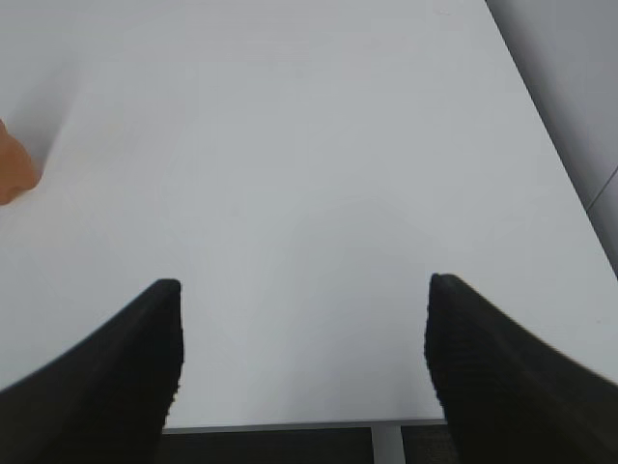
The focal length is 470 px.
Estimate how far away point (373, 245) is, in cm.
41.7
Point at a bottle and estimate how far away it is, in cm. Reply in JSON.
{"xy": [14, 169], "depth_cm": 42.3}
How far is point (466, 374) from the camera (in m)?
0.10
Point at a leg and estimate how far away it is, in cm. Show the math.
Position in the image: (386, 440)
Endpoints: (372, 445), (402, 443)
Size in the image = sqrt((402 - 372)^2 + (445 - 443)^2) = 30 px
True size ≈ 2.3 cm
Depth = focal length * true size / size in the image = 470 * 2.3 / 30 = 36.0 cm
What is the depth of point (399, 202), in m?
0.44
